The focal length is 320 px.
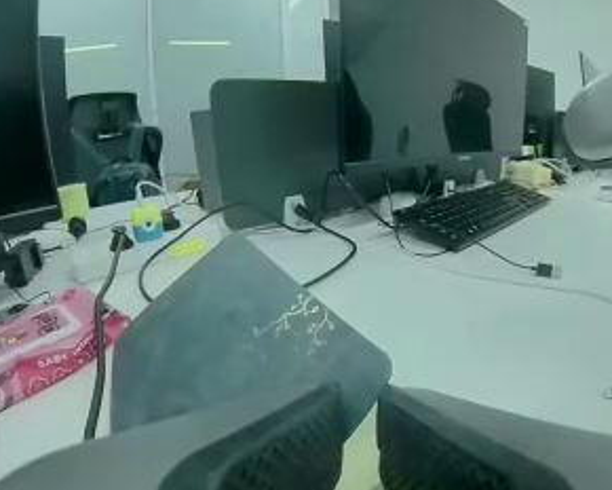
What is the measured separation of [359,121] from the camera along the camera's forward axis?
42.9 cm

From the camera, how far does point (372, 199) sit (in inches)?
24.78

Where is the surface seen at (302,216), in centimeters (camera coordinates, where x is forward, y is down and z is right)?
(55.1, -4.9, -0.6)

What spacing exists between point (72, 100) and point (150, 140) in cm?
39.3

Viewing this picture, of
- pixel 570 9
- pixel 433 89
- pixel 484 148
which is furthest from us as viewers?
pixel 570 9

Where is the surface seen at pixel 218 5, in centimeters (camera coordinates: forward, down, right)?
(254.1, -218.9, -88.4)

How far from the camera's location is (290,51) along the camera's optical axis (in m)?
2.984

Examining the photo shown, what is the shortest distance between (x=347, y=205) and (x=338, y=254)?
199 mm

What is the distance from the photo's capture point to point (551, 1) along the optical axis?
6.493ft

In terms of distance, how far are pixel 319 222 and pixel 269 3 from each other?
324.2 cm

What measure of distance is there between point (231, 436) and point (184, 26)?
3.298 meters

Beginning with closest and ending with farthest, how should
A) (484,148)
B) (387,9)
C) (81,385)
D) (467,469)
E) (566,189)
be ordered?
(467,469) < (81,385) < (387,9) < (484,148) < (566,189)

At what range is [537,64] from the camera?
7.571 feet

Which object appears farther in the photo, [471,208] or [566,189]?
[566,189]

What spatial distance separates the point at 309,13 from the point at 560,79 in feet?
8.597

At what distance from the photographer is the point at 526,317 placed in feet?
0.818

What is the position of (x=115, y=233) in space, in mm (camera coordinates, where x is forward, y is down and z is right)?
(427, -14, -267)

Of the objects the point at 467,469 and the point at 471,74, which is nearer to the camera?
the point at 467,469

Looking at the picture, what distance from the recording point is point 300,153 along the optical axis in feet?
1.777

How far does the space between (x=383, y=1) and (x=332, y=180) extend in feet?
1.019

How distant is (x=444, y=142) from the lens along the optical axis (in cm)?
53.9

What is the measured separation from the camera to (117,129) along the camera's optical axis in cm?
126.4

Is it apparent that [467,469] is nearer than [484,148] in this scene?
Yes
